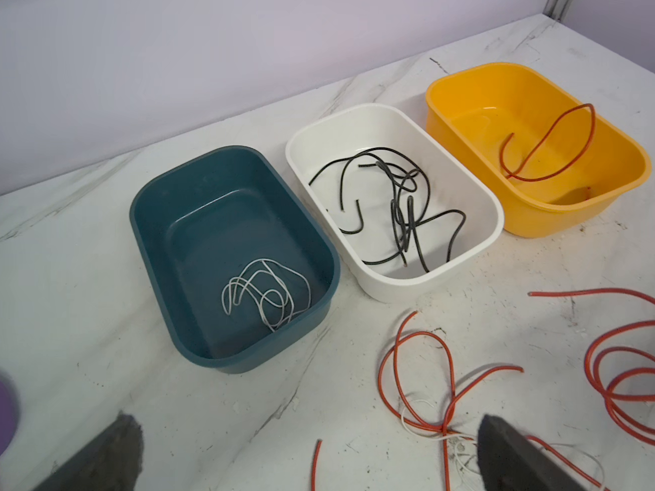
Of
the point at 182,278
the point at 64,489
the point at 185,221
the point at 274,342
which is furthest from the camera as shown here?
the point at 185,221

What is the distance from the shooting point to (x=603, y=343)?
33.2 cm

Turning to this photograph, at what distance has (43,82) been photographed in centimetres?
44.0

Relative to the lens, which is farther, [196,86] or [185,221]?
[196,86]

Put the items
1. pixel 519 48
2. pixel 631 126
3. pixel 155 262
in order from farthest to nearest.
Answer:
pixel 519 48 > pixel 631 126 > pixel 155 262

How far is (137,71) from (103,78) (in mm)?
47

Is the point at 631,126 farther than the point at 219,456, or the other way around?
the point at 631,126

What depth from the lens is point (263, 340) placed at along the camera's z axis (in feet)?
0.91

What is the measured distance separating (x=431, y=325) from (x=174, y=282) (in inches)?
11.02

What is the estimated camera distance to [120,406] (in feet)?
1.03

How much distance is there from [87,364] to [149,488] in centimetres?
14.0

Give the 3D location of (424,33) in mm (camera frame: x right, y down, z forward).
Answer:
(180, -372, 640)

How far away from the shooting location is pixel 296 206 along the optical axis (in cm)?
36.0

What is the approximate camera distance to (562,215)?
35.0 centimetres

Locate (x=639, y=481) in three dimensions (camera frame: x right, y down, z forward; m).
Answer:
(0.241, 0.172, 0.273)

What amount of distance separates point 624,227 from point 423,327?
27.0 centimetres

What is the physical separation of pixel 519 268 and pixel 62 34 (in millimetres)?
616

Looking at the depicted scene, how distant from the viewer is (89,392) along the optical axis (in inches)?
12.73

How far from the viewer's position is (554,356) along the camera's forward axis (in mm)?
327

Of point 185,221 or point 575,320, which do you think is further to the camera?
point 185,221

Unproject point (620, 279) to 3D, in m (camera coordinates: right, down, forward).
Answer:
(0.307, 0.034, 0.368)

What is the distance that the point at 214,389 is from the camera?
0.32 meters

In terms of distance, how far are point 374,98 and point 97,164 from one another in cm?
45.4
